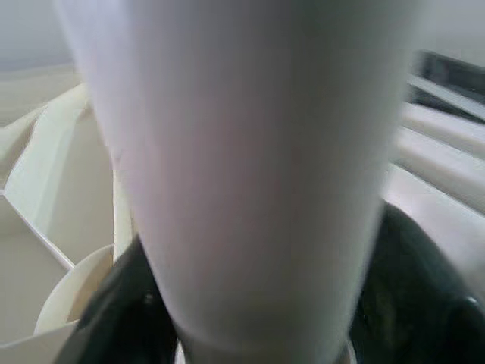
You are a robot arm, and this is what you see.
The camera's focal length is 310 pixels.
depth to the leg located at (242, 152) (cm) = 5.2
point (340, 335) depth (cm) = 6.7
depth at point (262, 132) (cm) = 5.0
camera range to point (149, 276) (cm) = 6.1
